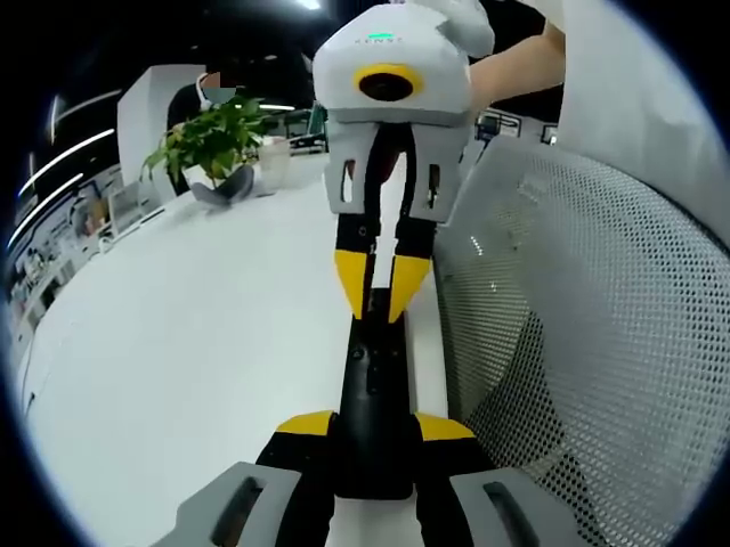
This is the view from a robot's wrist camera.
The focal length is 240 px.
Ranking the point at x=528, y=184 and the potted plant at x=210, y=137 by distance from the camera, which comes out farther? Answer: potted plant at x=210, y=137
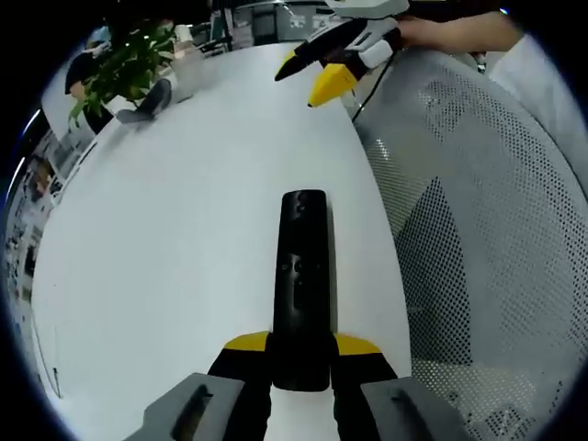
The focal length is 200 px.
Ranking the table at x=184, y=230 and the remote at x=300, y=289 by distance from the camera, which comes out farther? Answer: table
